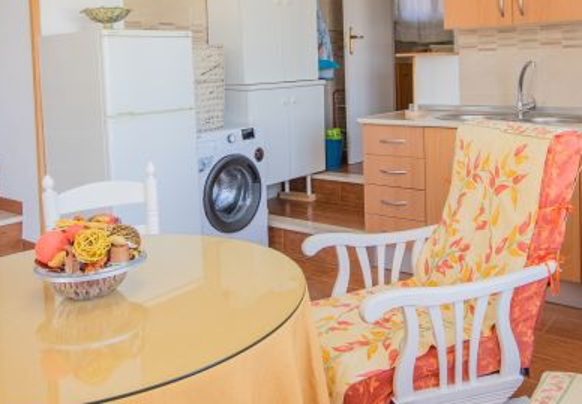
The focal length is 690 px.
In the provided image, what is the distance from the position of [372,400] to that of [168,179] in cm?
247

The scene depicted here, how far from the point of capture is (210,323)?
4.65ft

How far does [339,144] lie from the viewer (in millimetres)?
5721

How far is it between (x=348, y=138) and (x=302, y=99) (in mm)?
748

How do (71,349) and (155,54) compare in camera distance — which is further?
(155,54)

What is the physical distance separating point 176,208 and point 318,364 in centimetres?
265

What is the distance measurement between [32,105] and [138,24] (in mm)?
872

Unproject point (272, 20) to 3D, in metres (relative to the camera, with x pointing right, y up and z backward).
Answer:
(-0.14, 1.33, -4.97)

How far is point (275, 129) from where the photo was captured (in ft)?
16.6

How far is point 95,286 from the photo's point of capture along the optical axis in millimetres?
1552

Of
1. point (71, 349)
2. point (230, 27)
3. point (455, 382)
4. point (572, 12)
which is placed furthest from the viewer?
point (230, 27)

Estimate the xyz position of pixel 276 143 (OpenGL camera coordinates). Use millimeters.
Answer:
(-104, 435, -5080)

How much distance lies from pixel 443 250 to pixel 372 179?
1858 mm

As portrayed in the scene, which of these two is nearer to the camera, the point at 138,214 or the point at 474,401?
the point at 474,401

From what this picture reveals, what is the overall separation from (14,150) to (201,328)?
340 cm

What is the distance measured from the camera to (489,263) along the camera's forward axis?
2039mm

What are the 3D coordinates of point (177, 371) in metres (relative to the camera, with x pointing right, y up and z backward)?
(-0.19, -0.29, -1.22)

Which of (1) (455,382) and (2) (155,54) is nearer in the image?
(1) (455,382)

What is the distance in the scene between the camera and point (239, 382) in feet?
4.14

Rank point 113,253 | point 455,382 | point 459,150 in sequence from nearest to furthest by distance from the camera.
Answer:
1. point 113,253
2. point 455,382
3. point 459,150

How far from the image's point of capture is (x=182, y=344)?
1325 mm

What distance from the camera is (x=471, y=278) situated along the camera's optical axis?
2097 millimetres

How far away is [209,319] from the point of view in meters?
1.44
